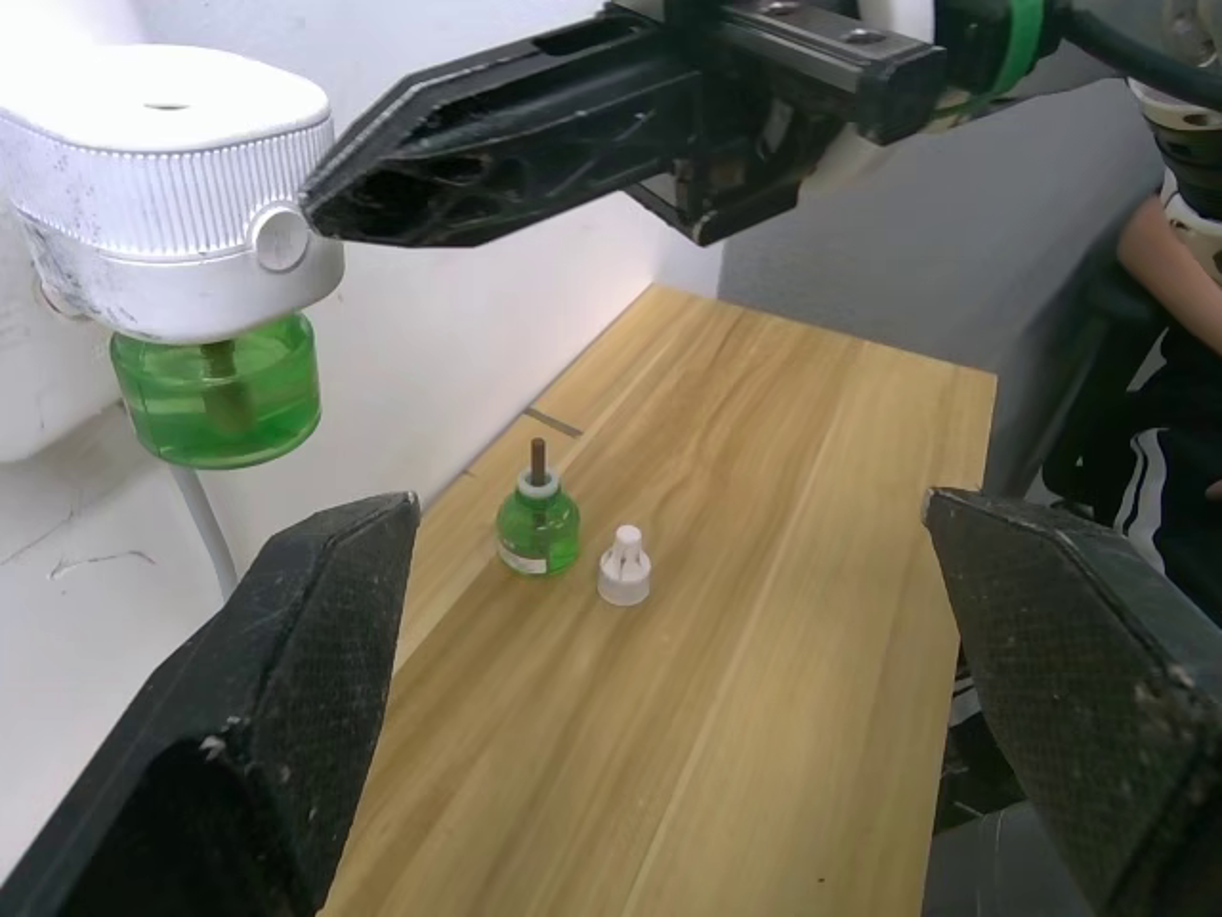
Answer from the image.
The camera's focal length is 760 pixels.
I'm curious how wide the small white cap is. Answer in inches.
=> 1.1
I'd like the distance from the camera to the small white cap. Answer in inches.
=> 15.3
